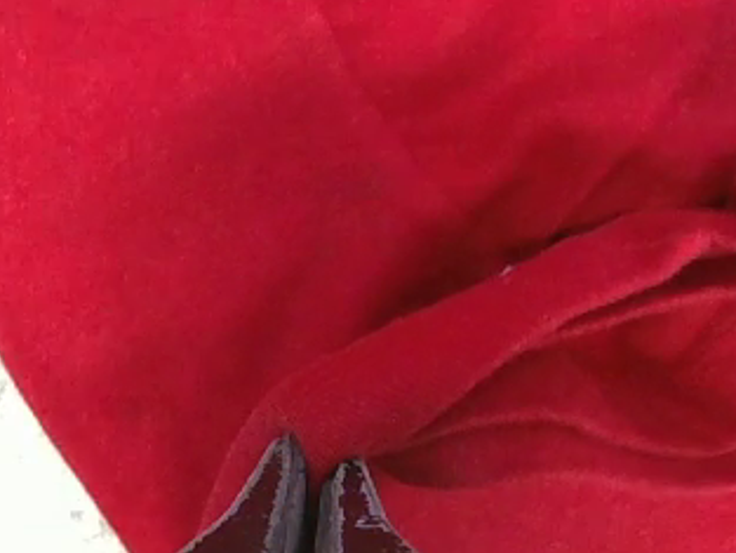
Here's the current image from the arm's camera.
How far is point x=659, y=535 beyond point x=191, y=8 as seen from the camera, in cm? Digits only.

3.3

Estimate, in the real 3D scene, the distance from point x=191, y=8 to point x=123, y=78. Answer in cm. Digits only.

2.1

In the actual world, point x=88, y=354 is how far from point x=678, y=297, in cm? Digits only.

12.5

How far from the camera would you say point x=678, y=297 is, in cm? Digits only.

18.3

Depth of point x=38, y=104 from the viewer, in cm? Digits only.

19.4

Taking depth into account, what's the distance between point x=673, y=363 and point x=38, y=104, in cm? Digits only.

14.7

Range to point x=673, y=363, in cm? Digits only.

20.1

